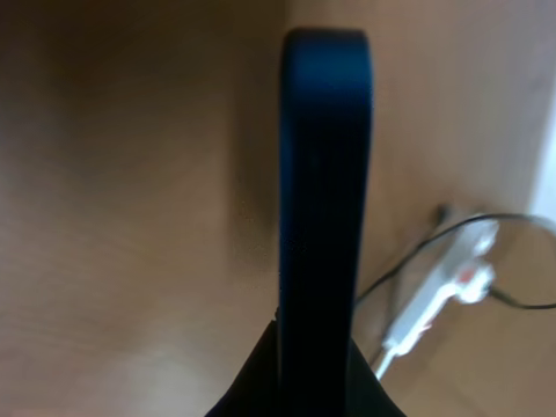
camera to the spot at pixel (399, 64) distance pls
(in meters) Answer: 0.210 meters
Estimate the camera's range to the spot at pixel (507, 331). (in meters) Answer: 0.763 meters
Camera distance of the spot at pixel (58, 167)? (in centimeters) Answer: 12.2 centimeters
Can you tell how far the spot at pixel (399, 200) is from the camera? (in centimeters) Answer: 29.8 centimeters
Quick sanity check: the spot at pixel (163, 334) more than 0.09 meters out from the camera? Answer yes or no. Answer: yes
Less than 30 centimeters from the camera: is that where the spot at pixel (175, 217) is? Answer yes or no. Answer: yes
